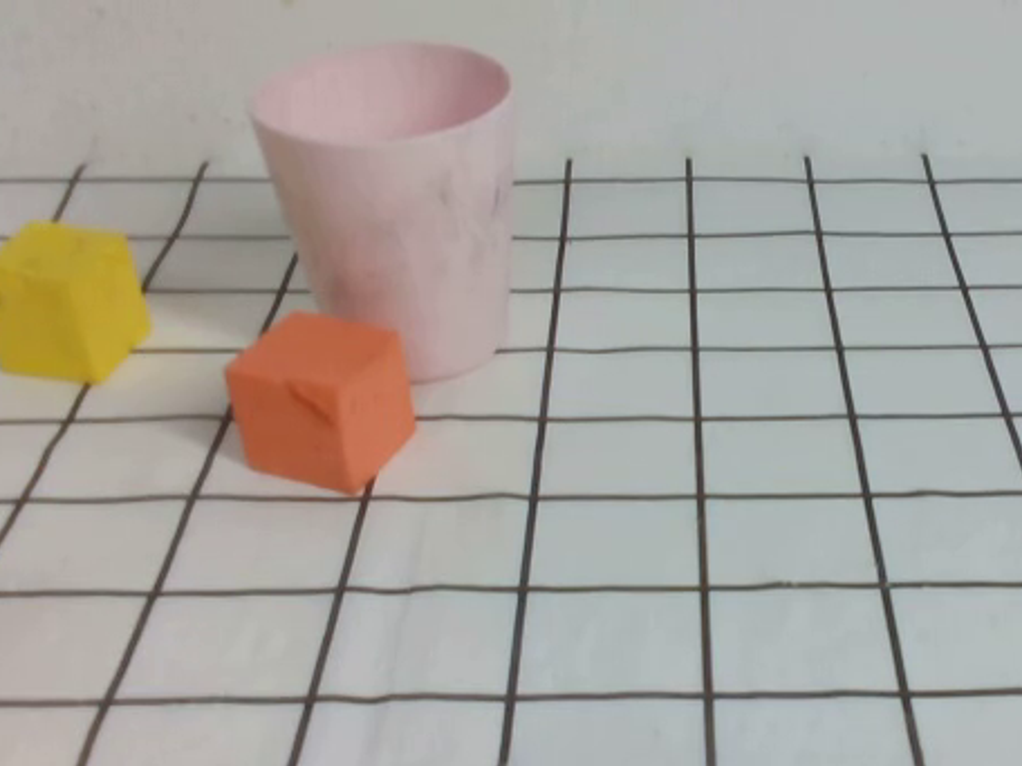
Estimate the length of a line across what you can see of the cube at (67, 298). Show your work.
Actual size ~ 4.3 cm
Endpoints: (67, 227), (67, 379)
Size in pixels = 379 - 227 = 152 px
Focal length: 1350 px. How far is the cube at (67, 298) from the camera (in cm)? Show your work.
Distance = focal length * actual size / size in pixels = 1350 * 4.3 / 152 = 38.2 cm
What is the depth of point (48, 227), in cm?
39.1
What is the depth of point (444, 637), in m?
0.302
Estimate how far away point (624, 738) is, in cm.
28.1
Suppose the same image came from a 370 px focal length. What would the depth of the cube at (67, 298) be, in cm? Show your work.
Distance = focal length * actual size / size in pixels = 370 * 4.3 / 152 = 10.5 cm
